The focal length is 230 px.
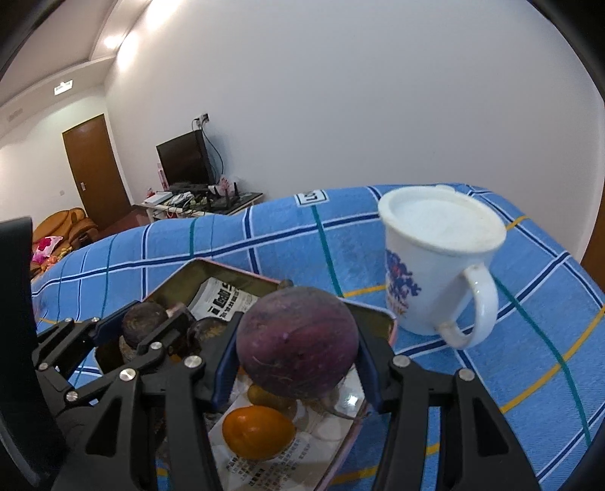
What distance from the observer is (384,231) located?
0.239 metres

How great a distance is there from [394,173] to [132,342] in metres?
1.139

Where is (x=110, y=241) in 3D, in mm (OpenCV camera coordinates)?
(-291, -27, 279)

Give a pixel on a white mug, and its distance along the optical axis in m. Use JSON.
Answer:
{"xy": [435, 264], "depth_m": 0.119}

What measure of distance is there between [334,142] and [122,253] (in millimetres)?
1092

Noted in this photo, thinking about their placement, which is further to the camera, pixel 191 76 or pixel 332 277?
pixel 191 76

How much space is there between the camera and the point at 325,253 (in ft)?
0.789

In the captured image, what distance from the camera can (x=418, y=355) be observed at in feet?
0.494

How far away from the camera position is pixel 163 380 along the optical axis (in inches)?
2.52

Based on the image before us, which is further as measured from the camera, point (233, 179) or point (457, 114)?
point (233, 179)

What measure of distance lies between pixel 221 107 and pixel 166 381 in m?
1.734

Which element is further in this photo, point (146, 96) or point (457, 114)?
point (146, 96)

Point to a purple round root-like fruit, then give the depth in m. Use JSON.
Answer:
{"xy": [298, 344], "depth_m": 0.071}

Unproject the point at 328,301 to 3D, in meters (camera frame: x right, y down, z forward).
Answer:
(0.012, 0.016, 0.086)

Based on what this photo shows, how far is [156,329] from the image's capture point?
125mm

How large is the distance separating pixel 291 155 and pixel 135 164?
290.4cm

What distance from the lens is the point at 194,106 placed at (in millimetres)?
1431

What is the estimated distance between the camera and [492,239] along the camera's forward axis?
10.5cm

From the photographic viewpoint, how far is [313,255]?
241 mm

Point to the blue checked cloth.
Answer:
(529,302)
